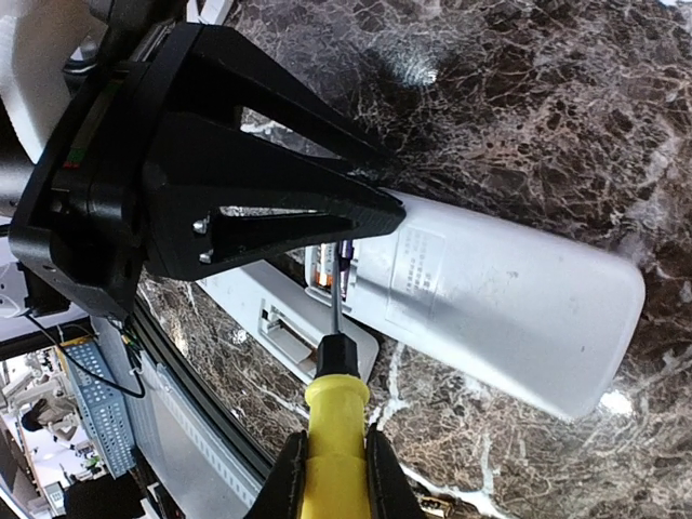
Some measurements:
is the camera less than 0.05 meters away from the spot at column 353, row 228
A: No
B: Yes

A

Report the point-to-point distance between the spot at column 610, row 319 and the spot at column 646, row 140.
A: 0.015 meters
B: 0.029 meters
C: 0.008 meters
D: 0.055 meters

D

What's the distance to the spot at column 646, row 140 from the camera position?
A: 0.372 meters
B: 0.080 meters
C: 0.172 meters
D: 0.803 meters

B

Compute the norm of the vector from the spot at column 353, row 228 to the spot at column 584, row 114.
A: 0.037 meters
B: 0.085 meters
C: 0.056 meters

B

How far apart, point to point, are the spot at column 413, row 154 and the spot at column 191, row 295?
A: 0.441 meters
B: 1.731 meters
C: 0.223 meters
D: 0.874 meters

C

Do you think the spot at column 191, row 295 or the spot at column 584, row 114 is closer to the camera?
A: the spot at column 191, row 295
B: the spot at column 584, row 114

B

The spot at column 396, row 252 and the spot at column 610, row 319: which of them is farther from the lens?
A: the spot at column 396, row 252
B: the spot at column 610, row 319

A

